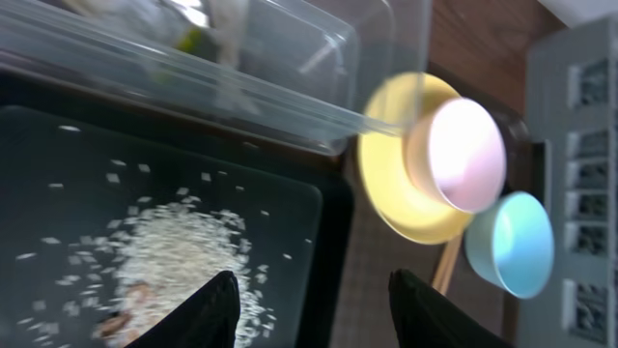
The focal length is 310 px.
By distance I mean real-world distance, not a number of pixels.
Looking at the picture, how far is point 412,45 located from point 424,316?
0.220 m

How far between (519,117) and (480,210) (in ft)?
0.673

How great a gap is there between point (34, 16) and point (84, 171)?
4.26 inches

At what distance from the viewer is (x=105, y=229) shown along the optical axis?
0.219m

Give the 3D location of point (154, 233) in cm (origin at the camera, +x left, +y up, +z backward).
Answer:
(11.7, -4.4, -23.2)

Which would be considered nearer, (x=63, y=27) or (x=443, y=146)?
(x=63, y=27)

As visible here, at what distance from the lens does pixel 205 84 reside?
7.60 inches

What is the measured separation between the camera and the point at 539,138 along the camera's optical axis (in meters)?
0.436

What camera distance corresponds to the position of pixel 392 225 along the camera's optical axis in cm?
31.7

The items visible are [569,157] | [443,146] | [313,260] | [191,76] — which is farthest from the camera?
[569,157]

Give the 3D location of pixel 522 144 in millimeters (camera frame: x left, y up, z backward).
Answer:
(-300, 43, -442)

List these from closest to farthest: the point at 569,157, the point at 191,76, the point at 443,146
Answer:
the point at 191,76 < the point at 443,146 < the point at 569,157

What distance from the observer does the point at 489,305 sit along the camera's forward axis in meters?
0.399

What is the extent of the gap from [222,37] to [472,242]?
0.342 m

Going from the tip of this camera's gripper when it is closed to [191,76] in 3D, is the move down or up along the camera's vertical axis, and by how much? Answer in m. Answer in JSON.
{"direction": "up", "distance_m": 0.091}

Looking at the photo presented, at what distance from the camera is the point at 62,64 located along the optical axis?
209mm

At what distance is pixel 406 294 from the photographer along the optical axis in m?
0.081

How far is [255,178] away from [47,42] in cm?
15.9

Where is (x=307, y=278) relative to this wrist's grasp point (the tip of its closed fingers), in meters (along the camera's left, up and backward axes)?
(0.003, -0.061, -0.191)

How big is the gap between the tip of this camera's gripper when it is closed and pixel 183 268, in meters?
0.177

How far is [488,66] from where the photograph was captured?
0.432 meters

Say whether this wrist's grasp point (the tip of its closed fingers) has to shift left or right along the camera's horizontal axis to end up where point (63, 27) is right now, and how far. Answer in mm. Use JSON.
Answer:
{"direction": "left", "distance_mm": 110}

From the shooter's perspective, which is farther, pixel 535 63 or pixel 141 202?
pixel 535 63

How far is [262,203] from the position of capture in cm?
27.2

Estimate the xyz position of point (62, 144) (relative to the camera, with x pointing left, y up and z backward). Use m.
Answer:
(0.170, 0.020, -0.211)

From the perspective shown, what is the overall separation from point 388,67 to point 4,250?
296 millimetres

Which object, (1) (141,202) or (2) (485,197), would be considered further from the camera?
(2) (485,197)
